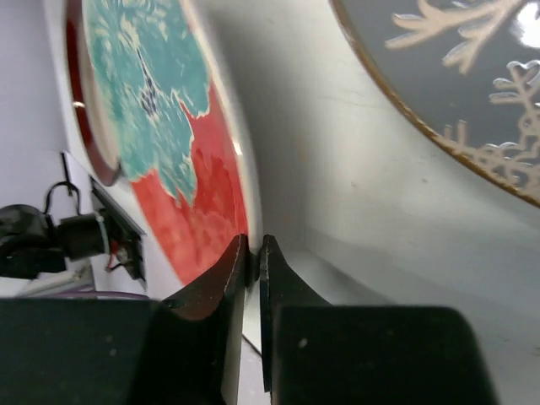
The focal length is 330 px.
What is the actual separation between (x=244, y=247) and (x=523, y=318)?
0.309 ft

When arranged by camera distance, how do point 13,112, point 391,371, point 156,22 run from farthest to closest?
point 13,112 → point 156,22 → point 391,371

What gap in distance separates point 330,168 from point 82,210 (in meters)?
0.668

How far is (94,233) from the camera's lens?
45.1cm

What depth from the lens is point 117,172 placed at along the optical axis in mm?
361

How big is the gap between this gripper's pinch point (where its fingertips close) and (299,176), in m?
0.038

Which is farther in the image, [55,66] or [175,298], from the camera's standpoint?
[55,66]

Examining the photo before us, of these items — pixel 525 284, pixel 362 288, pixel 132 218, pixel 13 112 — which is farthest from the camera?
pixel 13 112

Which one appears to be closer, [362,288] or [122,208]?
[362,288]

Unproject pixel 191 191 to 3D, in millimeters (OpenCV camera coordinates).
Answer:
(-50, -10, 210)

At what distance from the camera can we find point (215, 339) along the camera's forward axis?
0.240ft

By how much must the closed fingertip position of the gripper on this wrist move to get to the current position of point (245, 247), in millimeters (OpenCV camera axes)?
(-4, 0, -14)

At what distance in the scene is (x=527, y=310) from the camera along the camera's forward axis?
0.095 meters

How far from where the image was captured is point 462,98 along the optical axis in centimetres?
9.2

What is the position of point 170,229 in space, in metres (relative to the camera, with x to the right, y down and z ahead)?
(-0.078, 0.017, 0.257)

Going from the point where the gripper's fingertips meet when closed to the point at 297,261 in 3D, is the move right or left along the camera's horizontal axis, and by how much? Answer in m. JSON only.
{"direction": "right", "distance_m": 0.020}

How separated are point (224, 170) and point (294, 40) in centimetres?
7.0

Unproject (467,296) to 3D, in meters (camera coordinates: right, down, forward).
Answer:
(0.065, 0.029, 0.107)

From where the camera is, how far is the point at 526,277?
0.307 feet

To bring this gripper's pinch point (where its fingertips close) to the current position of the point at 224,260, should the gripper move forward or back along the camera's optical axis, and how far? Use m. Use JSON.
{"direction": "back", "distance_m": 0.038}

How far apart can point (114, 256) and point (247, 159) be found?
42.6 cm

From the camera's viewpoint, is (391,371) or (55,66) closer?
(391,371)

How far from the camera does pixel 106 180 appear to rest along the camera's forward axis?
1.229 ft

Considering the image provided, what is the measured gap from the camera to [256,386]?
0.233 m

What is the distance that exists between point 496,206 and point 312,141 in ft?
0.248

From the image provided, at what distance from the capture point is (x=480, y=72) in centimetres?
8.9

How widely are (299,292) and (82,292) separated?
33.06 inches
